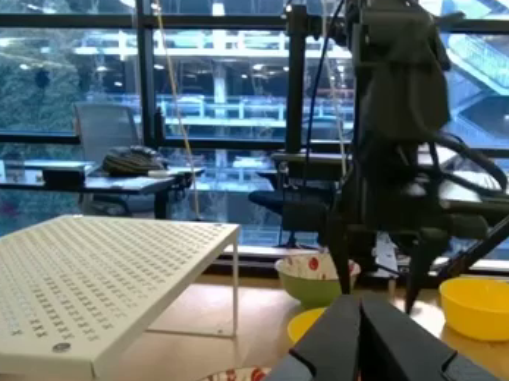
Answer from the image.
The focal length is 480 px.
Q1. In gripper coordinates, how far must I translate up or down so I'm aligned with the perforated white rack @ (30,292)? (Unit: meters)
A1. down by 0.10 m

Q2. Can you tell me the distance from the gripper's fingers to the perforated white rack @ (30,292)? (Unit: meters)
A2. 0.31 m

